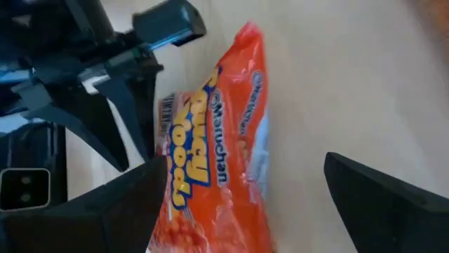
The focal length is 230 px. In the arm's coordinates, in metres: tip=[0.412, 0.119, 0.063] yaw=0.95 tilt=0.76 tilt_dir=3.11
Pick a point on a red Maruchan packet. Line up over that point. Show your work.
Red Maruchan packet: at (205, 122)
Where the gripper would land: (277, 172)
Offset right in the picture ≈ -0.022 m
Offset up in the picture ≈ 0.024 m
Picture right, in the arm's axes = (cos(yaw), sin(yaw)) = (cos(0.95), sin(0.95)) = (0.582, 0.813)
Picture up, in the arm's axes = (-sin(yaw), cos(yaw)) = (-0.813, 0.582)
Move = offset right × picture right + offset up × picture up = -0.022 × (0.582, 0.813) + 0.024 × (-0.813, 0.582) = (-0.032, -0.004) m
Target = tip + move = (0.412, 0.119) + (-0.032, -0.004) = (0.380, 0.115) m
Distance to move = √((-0.032)² + (-0.004)²) = 0.032 m
Lined up before the move (within 0.02 m)? 0.032 ≥ 0.02, so no
